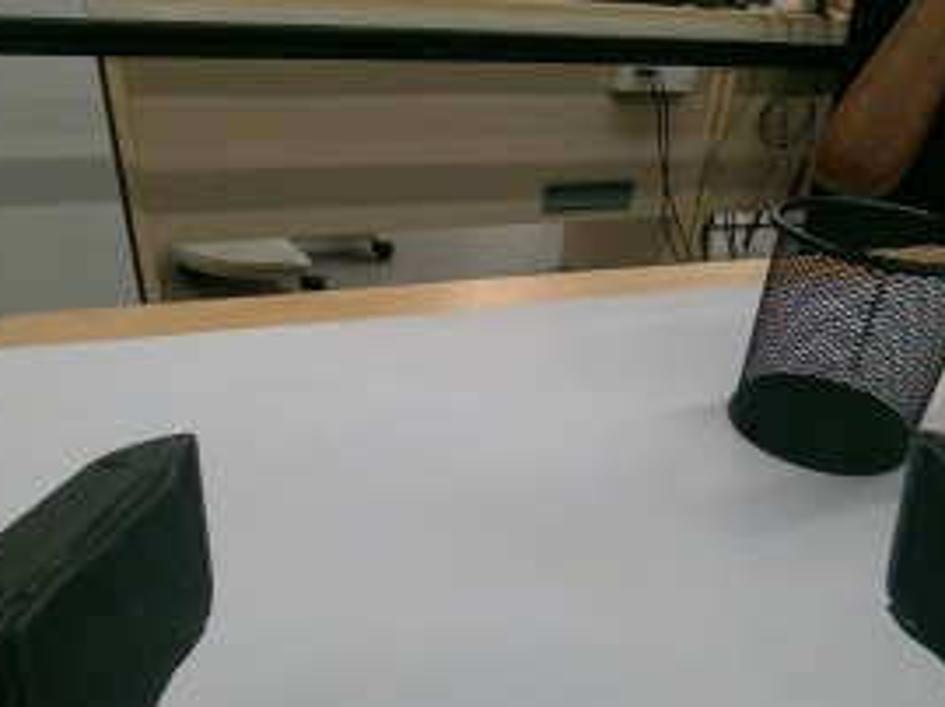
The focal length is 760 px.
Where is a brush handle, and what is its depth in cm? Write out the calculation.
Pixel: (897, 89)
Edge pixels: (866, 70), (935, 111)
Size in pixels = √((935 - 866)² + (111 - 70)²) = 80 px
True size ≈ 2.6 cm
Distance = focal length · true size / size in pixels = 760 · 2.6 / 80 = 24.7 cm
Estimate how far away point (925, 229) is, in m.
0.33
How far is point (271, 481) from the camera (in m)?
0.30
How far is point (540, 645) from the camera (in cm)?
23.9
